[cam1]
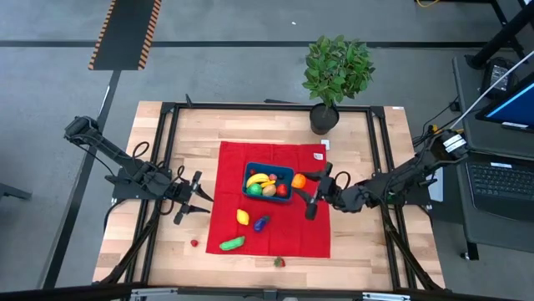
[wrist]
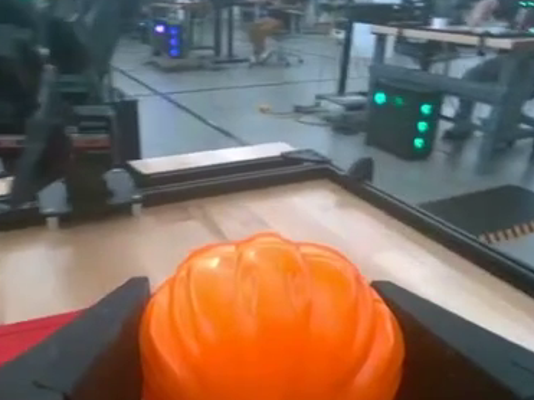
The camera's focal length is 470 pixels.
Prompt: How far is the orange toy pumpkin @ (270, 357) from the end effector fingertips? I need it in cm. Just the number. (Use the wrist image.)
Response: 3.2

